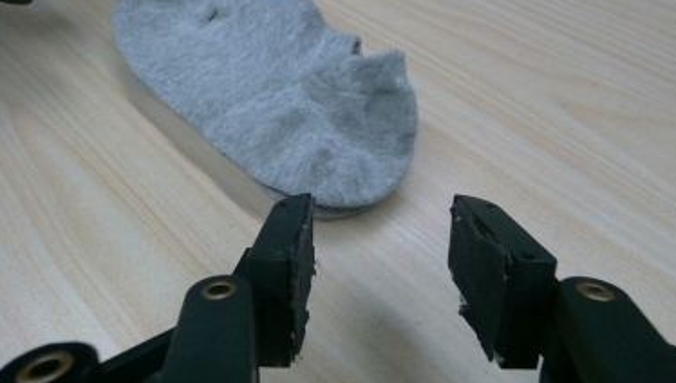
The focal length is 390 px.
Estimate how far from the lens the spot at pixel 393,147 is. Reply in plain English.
Approximately 6.2 inches.
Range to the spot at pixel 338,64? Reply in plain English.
Somewhere near 6.2 inches.
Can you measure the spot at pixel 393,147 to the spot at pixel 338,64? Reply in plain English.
Best guess: 1.5 inches.
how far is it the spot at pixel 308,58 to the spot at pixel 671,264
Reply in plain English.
Estimated: 6.4 inches.
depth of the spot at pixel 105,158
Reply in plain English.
It's 6.7 inches away.
